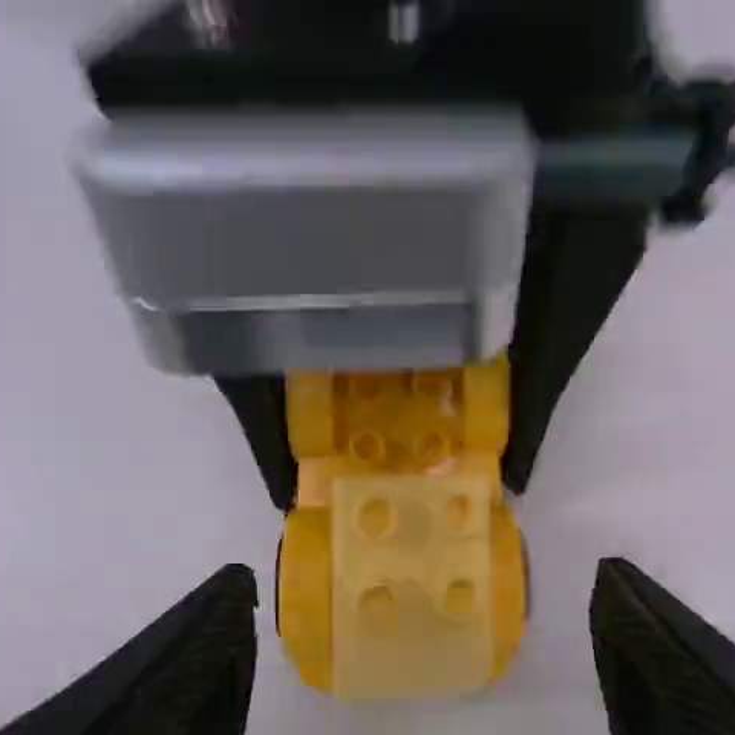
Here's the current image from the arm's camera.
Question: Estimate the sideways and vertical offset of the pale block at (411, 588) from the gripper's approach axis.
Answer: 0.4 centimetres left, 2.1 centimetres down

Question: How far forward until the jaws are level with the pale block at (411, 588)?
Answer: 2.2 centimetres

